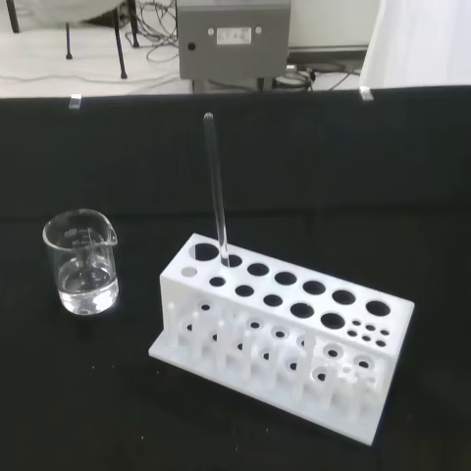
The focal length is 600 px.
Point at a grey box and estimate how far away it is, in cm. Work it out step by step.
Position in the image: (233, 36)
Opposite edges: (179, 40), (287, 40)
Size in the image = 287 - 179 = 108 px
Physical size: about 43.5 cm
Depth = focal length * physical size / size in the image = 600 * 43.5 / 108 = 241.7 cm
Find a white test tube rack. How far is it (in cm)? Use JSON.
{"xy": [283, 331], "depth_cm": 54.7}
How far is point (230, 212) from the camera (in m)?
0.790
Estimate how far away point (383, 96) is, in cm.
103.8
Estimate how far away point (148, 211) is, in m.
0.792
